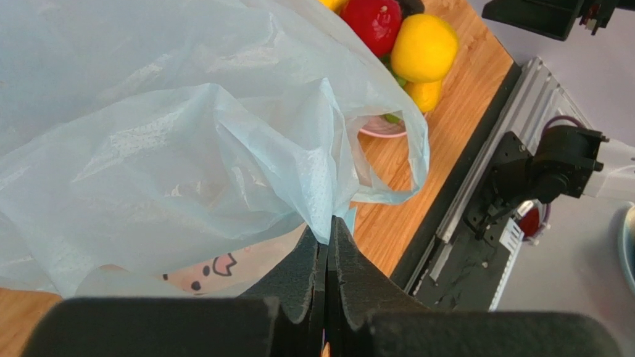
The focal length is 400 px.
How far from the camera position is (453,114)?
23.88 inches

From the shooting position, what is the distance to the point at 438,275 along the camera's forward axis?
1.696 ft

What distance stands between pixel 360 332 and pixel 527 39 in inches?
32.55

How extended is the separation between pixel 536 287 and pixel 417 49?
1.375 ft

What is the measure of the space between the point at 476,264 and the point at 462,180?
12.3 centimetres

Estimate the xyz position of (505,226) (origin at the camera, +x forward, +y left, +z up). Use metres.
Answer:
(0.597, -0.285, -0.073)

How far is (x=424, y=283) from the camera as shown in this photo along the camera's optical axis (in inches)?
19.82

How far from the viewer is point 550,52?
0.730 metres

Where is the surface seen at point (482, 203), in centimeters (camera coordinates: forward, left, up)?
(58.1, -24.3, -3.6)

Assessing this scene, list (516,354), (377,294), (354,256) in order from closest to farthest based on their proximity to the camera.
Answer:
(516,354) < (377,294) < (354,256)

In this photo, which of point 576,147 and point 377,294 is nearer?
point 377,294

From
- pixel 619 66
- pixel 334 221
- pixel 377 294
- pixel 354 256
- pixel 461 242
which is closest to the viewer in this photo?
pixel 377 294

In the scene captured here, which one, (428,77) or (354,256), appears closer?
(354,256)

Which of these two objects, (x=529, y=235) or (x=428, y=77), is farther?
(x=529, y=235)

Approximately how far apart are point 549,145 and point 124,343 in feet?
1.860

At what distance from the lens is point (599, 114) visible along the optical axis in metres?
0.762

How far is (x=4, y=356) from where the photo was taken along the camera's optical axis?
12.13 inches

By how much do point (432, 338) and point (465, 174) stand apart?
1.969 feet

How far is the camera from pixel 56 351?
3.2cm

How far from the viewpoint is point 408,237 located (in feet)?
1.682

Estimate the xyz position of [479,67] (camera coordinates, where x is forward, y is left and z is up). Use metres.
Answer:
(0.660, -0.271, 0.186)

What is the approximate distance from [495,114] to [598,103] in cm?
25.6

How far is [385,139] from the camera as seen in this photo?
530 millimetres
